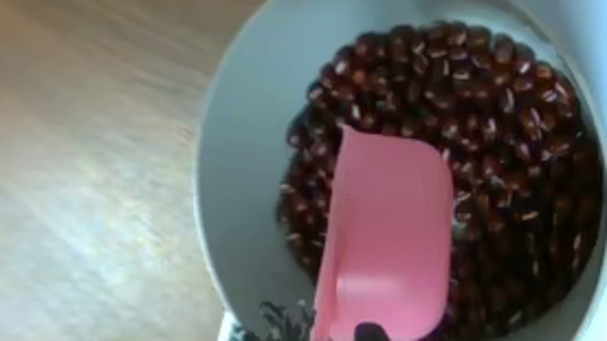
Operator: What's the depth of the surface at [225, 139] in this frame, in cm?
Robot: The depth is 21.5 cm.
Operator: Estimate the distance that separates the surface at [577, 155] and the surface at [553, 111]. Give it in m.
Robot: Roughly 0.013 m.
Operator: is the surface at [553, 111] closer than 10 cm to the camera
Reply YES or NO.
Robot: NO
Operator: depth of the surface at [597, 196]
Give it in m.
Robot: 0.185 m.
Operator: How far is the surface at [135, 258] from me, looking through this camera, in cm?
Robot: Its depth is about 36.1 cm.
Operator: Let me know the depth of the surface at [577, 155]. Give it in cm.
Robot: Depth: 18.7 cm.
